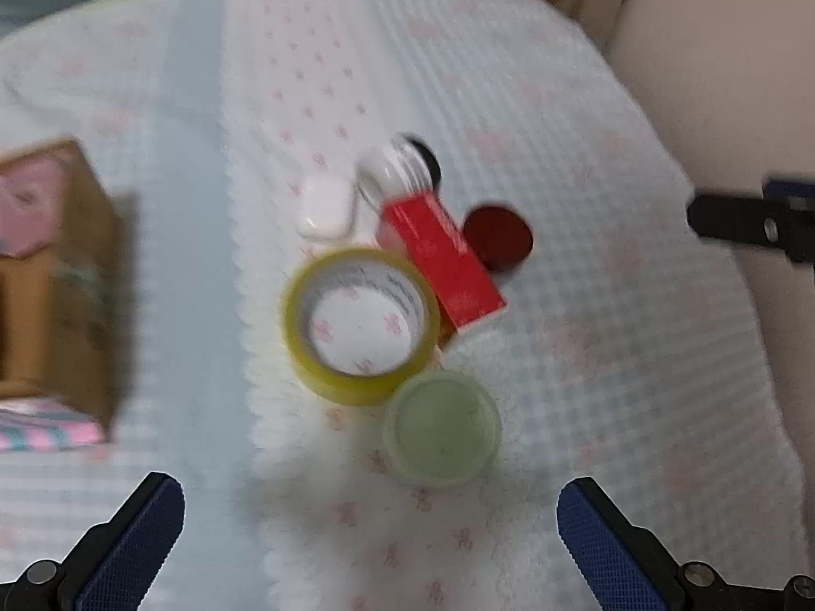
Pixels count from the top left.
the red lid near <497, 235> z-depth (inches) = 12
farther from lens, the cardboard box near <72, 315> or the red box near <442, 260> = red box
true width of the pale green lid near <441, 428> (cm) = 7
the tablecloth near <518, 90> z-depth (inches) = 16
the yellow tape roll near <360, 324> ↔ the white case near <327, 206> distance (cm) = 10
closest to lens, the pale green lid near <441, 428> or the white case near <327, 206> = pale green lid
